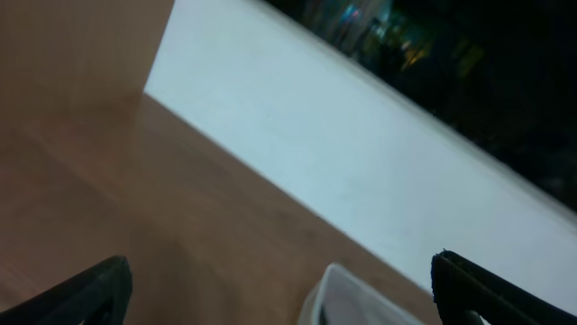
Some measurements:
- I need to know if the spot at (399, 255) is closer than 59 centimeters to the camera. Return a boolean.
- False
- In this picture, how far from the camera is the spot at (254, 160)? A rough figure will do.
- 81 centimeters.
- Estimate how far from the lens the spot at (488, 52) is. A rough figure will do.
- 121 centimeters.
